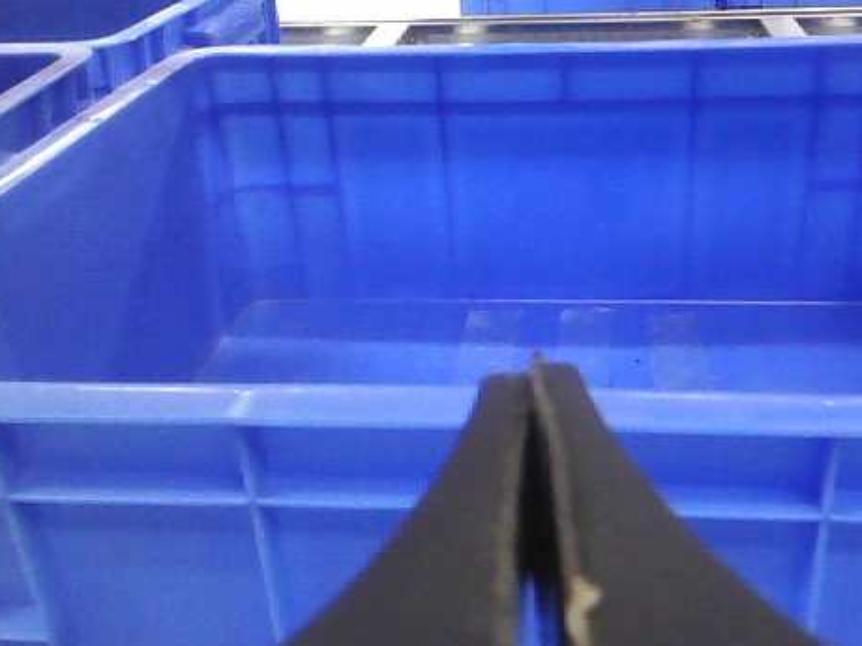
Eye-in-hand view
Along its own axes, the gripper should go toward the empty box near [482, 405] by 6 mm to the left and 13 mm up.
